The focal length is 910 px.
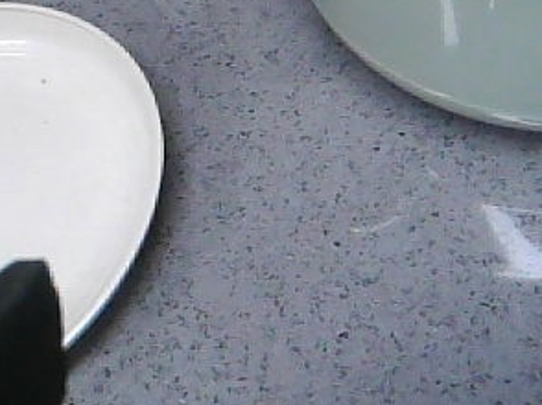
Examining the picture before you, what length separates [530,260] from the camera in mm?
357

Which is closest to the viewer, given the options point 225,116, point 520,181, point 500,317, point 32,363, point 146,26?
point 32,363

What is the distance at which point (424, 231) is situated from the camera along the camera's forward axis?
0.371 meters

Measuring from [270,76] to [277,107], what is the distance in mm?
18

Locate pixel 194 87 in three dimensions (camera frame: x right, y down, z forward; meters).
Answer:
(-0.036, -0.053, 0.427)

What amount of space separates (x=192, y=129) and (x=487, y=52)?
15.1cm

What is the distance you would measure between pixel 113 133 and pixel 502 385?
0.193m

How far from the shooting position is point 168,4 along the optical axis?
1.491ft

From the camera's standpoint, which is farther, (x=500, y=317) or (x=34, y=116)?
(x=34, y=116)

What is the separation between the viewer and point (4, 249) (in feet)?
1.297

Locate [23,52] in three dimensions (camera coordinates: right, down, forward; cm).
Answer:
(-11.6, -7.0, 43.3)

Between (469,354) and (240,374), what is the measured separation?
3.38 inches

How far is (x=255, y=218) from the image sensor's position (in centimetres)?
38.9

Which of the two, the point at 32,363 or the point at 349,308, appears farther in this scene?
the point at 349,308

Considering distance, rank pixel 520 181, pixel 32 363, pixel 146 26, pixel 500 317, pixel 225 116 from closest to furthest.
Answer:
pixel 32 363 < pixel 500 317 < pixel 520 181 < pixel 225 116 < pixel 146 26

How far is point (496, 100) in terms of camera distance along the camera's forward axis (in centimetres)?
33.7

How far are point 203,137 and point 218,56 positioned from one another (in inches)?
1.78

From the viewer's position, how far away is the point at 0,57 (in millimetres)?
436

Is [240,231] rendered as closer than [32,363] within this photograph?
No

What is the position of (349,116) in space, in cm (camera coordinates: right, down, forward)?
(3.4, -3.8, 40.3)

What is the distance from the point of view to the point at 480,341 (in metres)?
0.347

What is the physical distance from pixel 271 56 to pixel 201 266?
108 mm

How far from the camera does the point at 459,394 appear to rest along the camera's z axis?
340 millimetres
